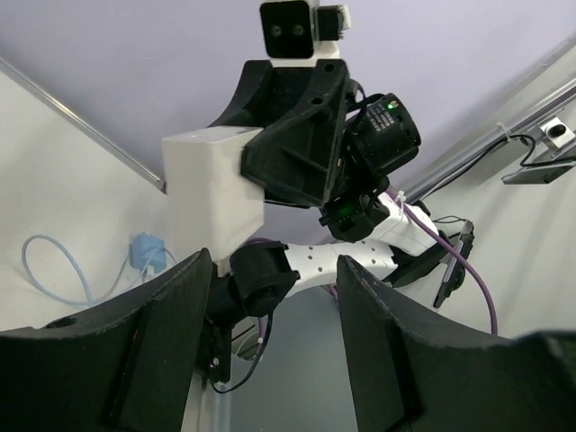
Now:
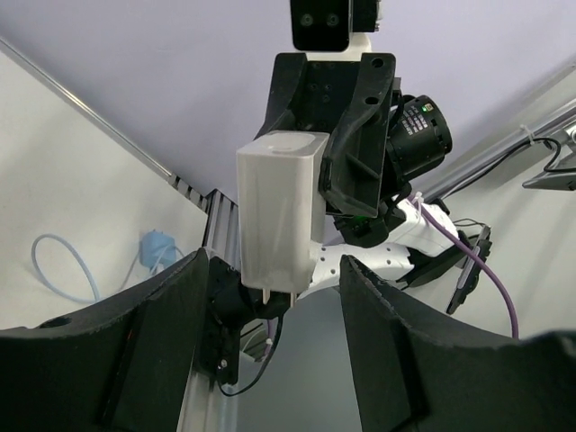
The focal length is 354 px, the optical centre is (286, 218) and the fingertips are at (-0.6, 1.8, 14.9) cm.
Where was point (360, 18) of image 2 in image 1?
[325, 28]
